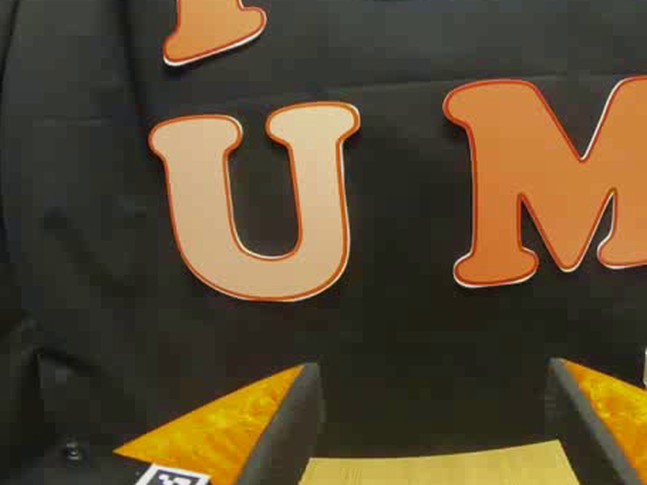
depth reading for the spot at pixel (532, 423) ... 22.3 inches
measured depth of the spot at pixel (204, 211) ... 23.4 inches
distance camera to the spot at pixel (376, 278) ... 22.0 inches
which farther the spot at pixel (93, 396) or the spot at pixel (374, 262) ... The spot at pixel (93, 396)
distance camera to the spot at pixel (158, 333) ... 25.0 inches
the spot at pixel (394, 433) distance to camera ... 23.9 inches
